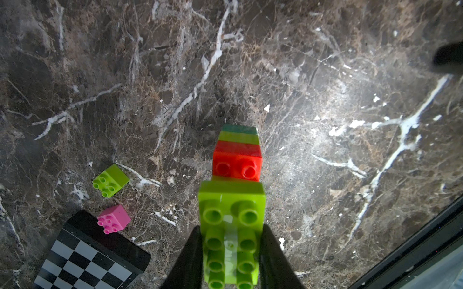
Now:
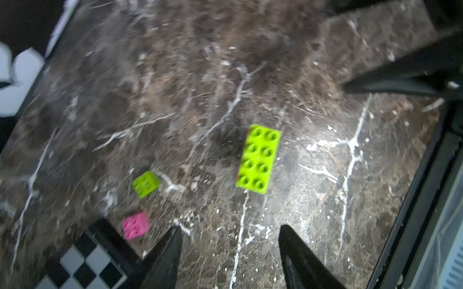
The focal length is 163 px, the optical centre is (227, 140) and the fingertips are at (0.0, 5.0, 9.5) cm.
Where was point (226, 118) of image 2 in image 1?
[201, 88]
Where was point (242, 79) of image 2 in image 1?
[224, 8]
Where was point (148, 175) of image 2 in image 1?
[109, 175]
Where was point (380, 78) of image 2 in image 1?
out of view
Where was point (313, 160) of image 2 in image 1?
[335, 150]
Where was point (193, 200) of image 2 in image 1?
[173, 195]
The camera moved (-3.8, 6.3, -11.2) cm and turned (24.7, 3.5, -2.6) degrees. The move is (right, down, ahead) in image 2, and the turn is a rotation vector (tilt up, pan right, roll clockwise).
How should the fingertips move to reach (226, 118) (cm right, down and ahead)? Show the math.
Match in image 1: (201, 88)
Lens distortion: small
Without the rotation = (201, 88) rotated by (-24.7, -3.5, 2.6) degrees = (193, 159)
Disparity in y = 159 − 118 = 41 px
Pixels from centre = 159 − 140 = 19 px
Depth = (focal length × move down − pixels from centre × move ahead) ÷ disparity = (163 × 6.3 − 19 × (-11.2)) ÷ 41 = (1026.9 − (-212.8)) ÷ 41 = 1239.7 ÷ 41 = 30.2 cm
Right of the camera ≈ -0.2 cm
Down from the camera ≈ -3.9 cm
Offset = (right, down, depth) − fingertips = (-0.2, -3.9, 30.2) − (0.0, 5.0, 9.5) = (-0.2, -8.9, 20.7) cm
Between the fingers? no
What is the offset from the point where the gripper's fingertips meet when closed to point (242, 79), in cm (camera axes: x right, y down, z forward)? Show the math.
Match in image 1: (224, 8)
Lens distortion: small
Without the rotation = (224, 8) rotated by (-24.7, -3.5, 2.6) degrees = (219, 98)
Disparity in x = 219 − 242 = -23 px
Pixels from centre = 219 − 227 = -8 px
Depth = (focal length × move right − pixels from centre × move ahead) ÷ disparity = (163 × (-3.8) − (-8) × (-11.2)) ÷ (-23) = (-619.4 − 89.6) ÷ (-23) = -709 ÷ (-23) = 30.8 cm
Right of the camera ≈ 2.9 cm
Down from the camera ≈ -10.8 cm
Offset = (right, down, depth) − fingertips = (2.9, -10.8, 30.8) − (0.0, 5.0, 9.5) = (2.9, -15.8, 21.3) cm
Between the fingers? no
